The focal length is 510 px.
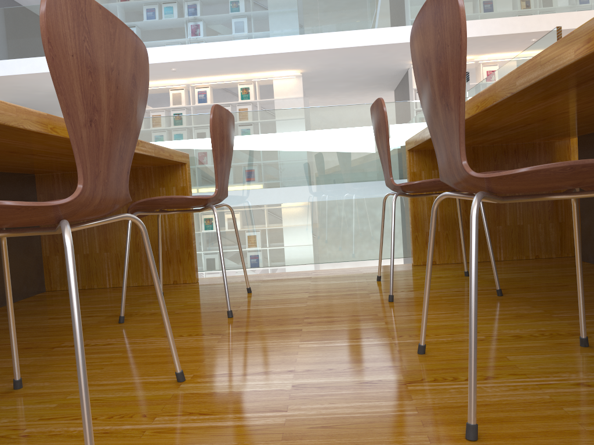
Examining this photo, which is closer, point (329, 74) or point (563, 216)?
point (563, 216)

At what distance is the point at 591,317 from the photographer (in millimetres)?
1377

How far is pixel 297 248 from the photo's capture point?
2530 millimetres

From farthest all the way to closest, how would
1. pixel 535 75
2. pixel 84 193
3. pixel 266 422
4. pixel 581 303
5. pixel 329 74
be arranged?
pixel 329 74, pixel 581 303, pixel 535 75, pixel 266 422, pixel 84 193

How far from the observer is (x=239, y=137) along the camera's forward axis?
2496 mm

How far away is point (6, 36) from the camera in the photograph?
290 inches

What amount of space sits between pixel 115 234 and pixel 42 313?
57 centimetres

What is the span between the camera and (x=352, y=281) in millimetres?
2161

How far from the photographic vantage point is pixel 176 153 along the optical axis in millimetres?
2208

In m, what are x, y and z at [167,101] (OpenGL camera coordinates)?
(-2.66, 2.48, -10.56)

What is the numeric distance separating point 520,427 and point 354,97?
1040cm

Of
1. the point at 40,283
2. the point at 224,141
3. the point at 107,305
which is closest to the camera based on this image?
the point at 224,141

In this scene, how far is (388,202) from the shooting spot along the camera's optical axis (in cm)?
253

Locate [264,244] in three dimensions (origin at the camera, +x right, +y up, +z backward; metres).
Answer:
(-0.16, -0.11, -2.53)

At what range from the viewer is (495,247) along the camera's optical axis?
8.08 feet

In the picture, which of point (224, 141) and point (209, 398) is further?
point (224, 141)

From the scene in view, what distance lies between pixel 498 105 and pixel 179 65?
269 inches

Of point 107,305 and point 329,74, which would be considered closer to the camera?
point 107,305

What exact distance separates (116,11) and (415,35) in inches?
289

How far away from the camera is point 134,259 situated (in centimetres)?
241

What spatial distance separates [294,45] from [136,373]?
649 centimetres

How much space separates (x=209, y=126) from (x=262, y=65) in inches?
216

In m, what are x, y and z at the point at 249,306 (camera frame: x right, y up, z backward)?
(-0.17, -0.30, -1.80)
